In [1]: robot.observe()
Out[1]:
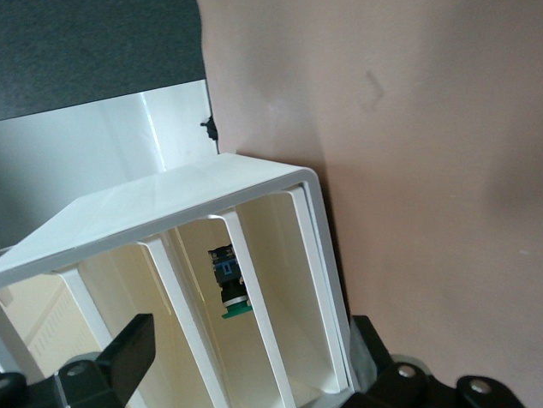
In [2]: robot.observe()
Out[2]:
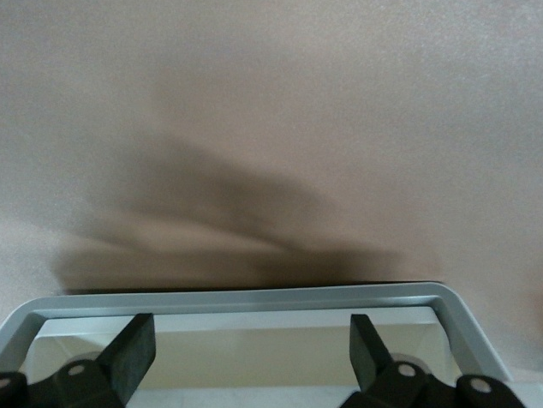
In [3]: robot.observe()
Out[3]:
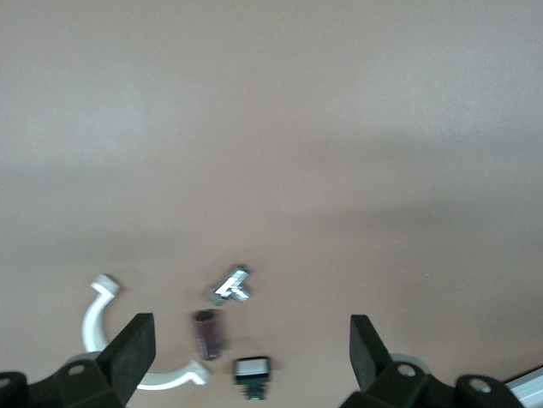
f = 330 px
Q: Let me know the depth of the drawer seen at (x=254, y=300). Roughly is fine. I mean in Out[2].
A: 21 cm
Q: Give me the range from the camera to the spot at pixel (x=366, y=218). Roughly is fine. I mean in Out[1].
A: 26 cm
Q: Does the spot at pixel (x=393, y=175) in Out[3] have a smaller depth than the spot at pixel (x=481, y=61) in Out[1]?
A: No
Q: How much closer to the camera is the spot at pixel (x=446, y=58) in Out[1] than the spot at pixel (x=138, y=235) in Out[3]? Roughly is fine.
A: 27 cm
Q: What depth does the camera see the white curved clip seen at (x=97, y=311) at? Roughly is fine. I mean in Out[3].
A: 43 cm
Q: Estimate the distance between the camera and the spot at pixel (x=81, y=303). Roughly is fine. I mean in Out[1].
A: 26 cm
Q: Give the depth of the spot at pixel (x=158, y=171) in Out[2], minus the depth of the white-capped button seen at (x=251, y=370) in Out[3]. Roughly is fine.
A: -27 cm
